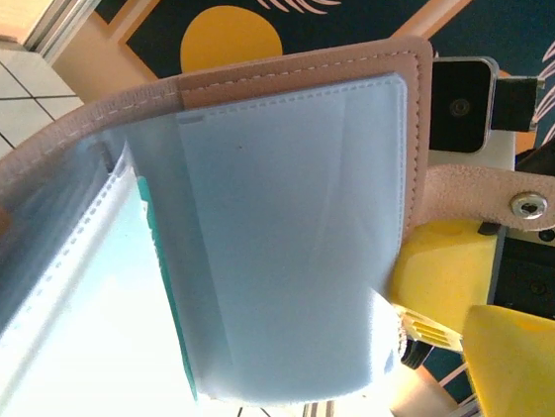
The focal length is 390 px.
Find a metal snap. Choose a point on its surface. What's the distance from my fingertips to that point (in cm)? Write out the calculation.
Where the fingertips would meet: pixel (285, 324), depth: about 9.4 cm
Metal snap: pixel (529, 206), depth: about 12.3 cm
Forward = object depth - fingertip depth = 12.3 - 9.4 = 2.9 cm
Right of the fingertips: about 7.8 cm
Down from the fingertips: about -2.6 cm
Total distance = sqrt(forward^2 + right^2 + down^2) = sqrt(2.9^2 + 7.8^2 + (-2.6)^2) = 8.7 cm
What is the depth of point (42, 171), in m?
0.07
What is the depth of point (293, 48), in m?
0.64
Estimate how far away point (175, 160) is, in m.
0.09
